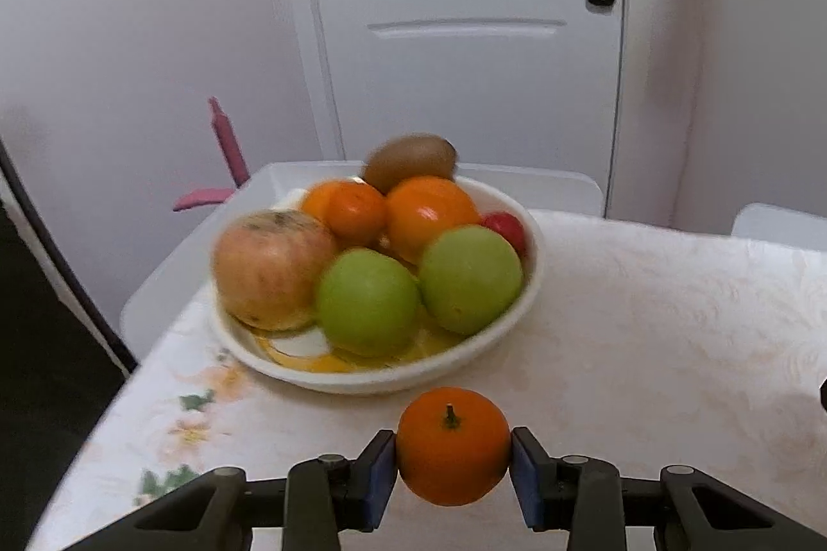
Q: Grasp planning: width of the apple seen at [469, 271]?
(A) 53 mm
(B) 30 mm
A: A
Q: what depth is the kiwi seen at [413, 155] at
(A) 2205 mm
(B) 573 mm
(C) 292 mm
(D) 1124 mm
A: C
